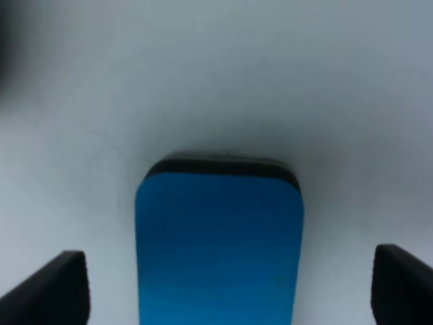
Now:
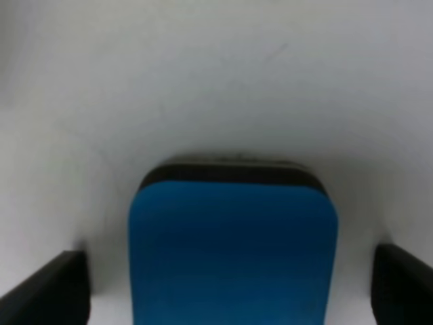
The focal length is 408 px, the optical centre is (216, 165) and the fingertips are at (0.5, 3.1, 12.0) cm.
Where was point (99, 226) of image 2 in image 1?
[114, 209]
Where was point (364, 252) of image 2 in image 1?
[329, 233]
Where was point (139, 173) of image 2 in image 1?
[146, 166]
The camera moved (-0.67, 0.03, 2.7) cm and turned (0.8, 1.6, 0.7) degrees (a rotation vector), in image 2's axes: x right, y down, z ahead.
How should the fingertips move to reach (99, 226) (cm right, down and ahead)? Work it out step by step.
Same point in image 1: (114, 209)
Lens distortion: small
Corrected for the turn = (114, 209) rotated by (-0.8, -1.6, -0.7) degrees = (102, 216)
Disparity in y = 216 - 226 = -10 px
Pixels from centre = 216 - 165 = 51 px
Depth = (focal length × move down - pixels from centre × move ahead) / disparity = (408 × 0.03 - 51 × 2.7) / (-10) = (12.24 - 137.7) / (-10) = -125.46 / (-10) = 12.5 cm
Right of the camera = (x - centre x) × depth / focal length = (99 - 216) × 12.5 / 408 = -3.6 cm
Down from the camera = (y - centre y) × depth / focal length = (226 - 165) × 12.5 / 408 = 1.9 cm
Offset = (right, down, depth) - fingertips = (-3.6, 1.9, 12.5) - (0.5, 3.1, 12.0) = (-4.1, -1.2, 0.5) cm
Would the fingertips close on that exact spot? maybe
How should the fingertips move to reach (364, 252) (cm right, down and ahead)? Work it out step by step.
Same point in image 1: (329, 233)
Lens distortion: small
Corrected for the turn = (329, 233) rotated by (-0.8, -1.6, -0.7) degrees = (318, 237)
Disparity in x = 318 - 364 = -46 px
Pixels from centre = 318 - 216 = 102 px
Depth = (focal length × move right - pixels from centre × move ahead) / disparity = (408 × (-0.67) - 102 × 2.7) / (-46) = (-273.36 - 275.4) / (-46) = -548.76 / (-46) = 11.9 cm
Right of the camera = (x - centre x) × depth / focal length = (364 - 216) × 11.9 / 408 = 4.3 cm
Down from the camera = (y - centre y) × depth / focal length = (252 - 165) × 11.9 / 408 = 2.5 cm
Offset = (right, down, depth) - fingertips = (4.3, 2.5, 11.9) - (0.5, 3.1, 12.0) = (3.8, -0.6, -0.1) cm
Would the fingertips close on that exact spot? maybe
